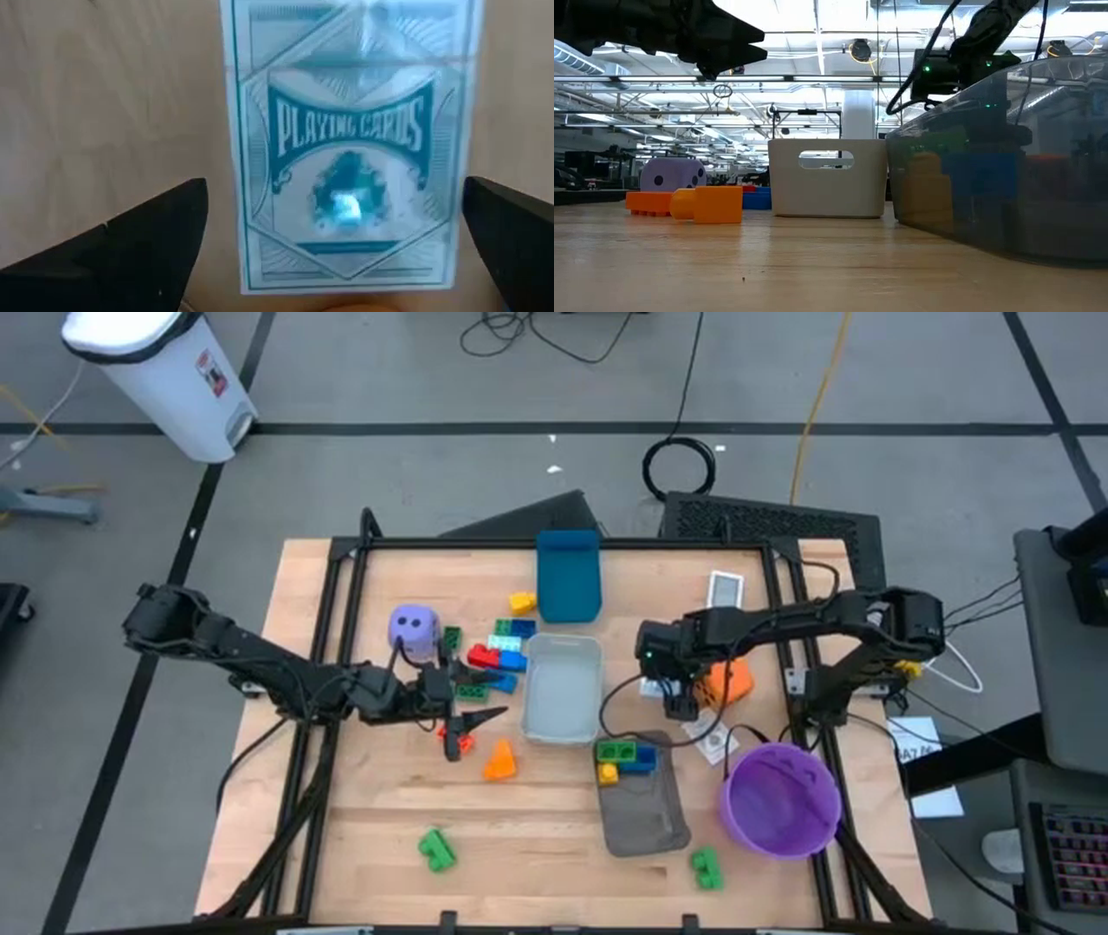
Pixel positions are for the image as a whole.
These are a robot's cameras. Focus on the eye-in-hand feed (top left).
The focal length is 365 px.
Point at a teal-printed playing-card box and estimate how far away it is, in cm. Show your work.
Position in the image: (351, 135)
Edges: (233, 137), (468, 135)
Size in the image = sqrt((468 - 233)**2 + (137 - 135)**2) = 235 px
True size ~ 6.7 cm
Distance from the camera = focal length * true size / size in the image = 365 * 6.7 / 235 = 10.4 cm
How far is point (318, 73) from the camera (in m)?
0.096
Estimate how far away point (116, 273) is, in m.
0.063
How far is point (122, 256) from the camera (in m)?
0.064
